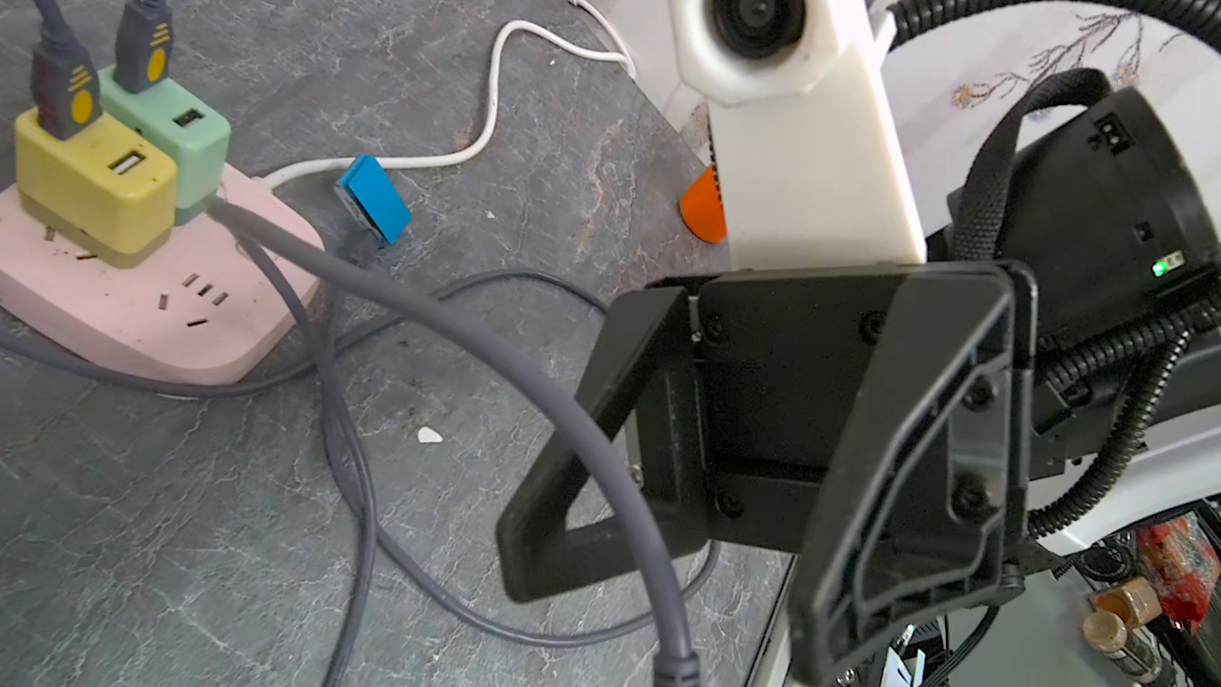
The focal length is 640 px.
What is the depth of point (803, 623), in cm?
9.3
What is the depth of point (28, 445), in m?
0.235
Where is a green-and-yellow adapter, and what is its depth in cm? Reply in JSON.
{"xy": [181, 126], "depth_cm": 24.8}
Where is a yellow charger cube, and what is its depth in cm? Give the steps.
Position in the image: (98, 178)
Edges: (64, 221), (123, 124)
Size in pixels = sqrt((123 - 64)**2 + (221 - 124)**2) = 114 px
Real size ~ 4.1 cm
Distance from the camera = focal length * real size / size in pixels = 640 * 4.1 / 114 = 23.0 cm
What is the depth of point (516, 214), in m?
0.453
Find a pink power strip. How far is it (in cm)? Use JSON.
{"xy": [181, 317], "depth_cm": 26.0}
